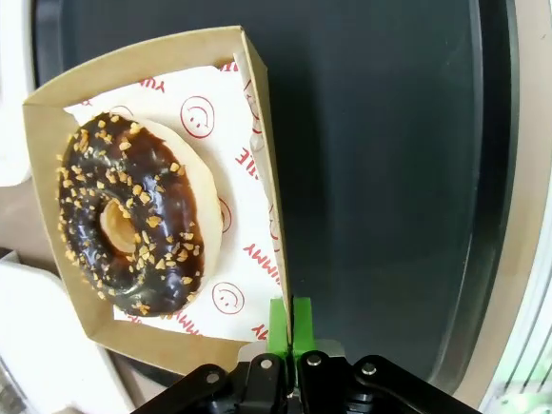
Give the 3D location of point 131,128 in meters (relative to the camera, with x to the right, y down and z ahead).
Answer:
(-0.051, -0.028, 0.113)

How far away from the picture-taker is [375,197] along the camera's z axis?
0.16 meters

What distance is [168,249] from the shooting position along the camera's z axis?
0.12 meters

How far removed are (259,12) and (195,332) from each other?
0.16 m

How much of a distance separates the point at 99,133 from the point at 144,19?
3.52 inches

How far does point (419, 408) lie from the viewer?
0.07 meters

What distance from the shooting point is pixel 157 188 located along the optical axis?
4.37 inches

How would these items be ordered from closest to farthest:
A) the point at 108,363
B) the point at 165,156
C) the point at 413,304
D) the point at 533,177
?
the point at 165,156, the point at 533,177, the point at 413,304, the point at 108,363

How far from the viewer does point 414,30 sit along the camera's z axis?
133 millimetres

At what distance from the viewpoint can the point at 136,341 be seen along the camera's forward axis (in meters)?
0.17

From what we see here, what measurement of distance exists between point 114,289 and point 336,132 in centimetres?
12.2

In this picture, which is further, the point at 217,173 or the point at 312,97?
the point at 312,97

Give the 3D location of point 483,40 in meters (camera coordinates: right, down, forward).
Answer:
(0.094, -0.076, 0.124)

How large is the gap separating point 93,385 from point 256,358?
12.36 inches

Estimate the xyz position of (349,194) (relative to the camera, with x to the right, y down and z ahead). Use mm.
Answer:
(36, -6, 166)

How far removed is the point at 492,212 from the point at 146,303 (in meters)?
0.16

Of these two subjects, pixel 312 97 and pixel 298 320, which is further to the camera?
pixel 312 97

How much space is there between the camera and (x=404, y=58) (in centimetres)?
13.8

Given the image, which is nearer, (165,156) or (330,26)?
(165,156)

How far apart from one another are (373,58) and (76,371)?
15.49 inches

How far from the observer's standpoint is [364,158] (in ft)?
0.52

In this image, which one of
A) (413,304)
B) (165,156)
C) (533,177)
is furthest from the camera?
(413,304)

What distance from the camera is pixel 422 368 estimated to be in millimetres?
189
